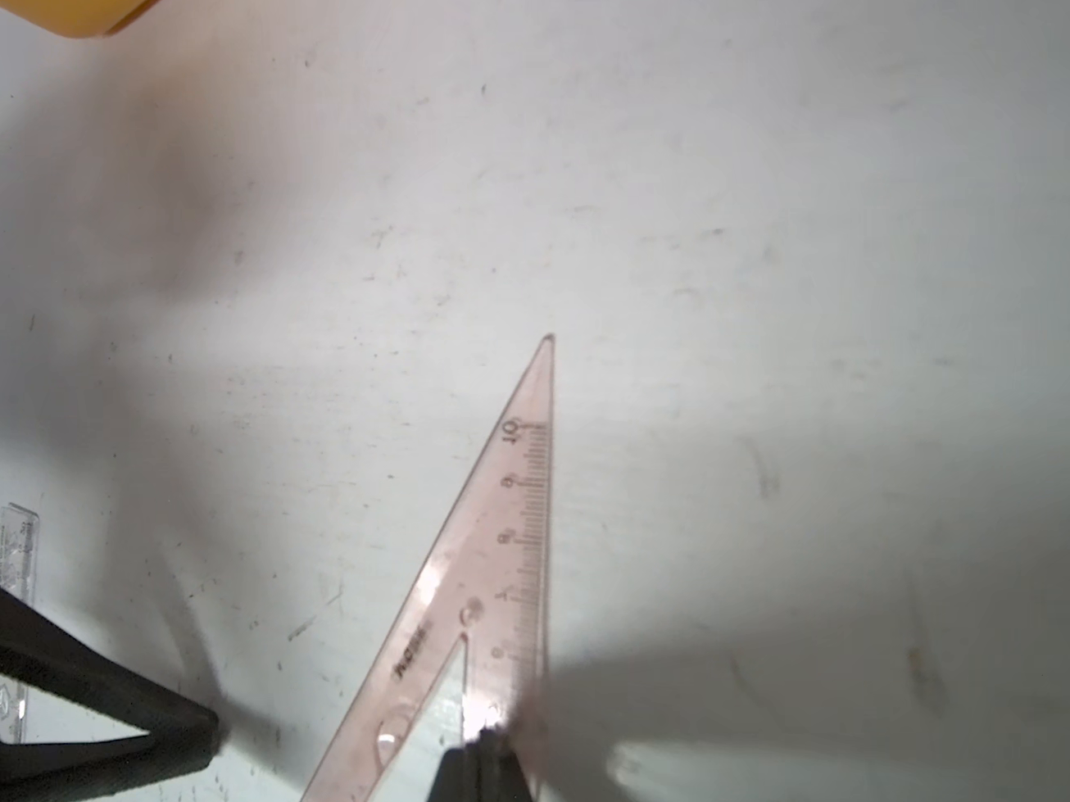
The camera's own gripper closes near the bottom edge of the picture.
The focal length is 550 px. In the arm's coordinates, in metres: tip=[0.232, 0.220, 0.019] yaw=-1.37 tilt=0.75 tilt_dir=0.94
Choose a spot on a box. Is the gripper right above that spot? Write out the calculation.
Box: at (67, 6)
Going straight down, the gripper lands at: (510, 745)
Offset right in the image ≈ -0.145 m
Offset up in the image ≈ 0.187 m
Image right, in the arm's axes = (cos(yaw), sin(yaw)) = (cos(-1.37), sin(-1.37)) = (0.199, -0.980)
Image up, in the arm's axes = (-sin(yaw), cos(yaw)) = (0.980, 0.199)
Move = offset right * image right + offset up * image up = -0.145 * (0.199, -0.980) + 0.187 * (0.980, 0.199) = (0.154, 0.179) m
Target = tip + move = (0.232, 0.220) + (0.154, 0.179) = (0.386, 0.399) m
Length of the move = sqrt(0.154^2 + 0.179^2) = 0.236 m
Lined up (within 0.02 m)? 0.236 >= 0.02, so no
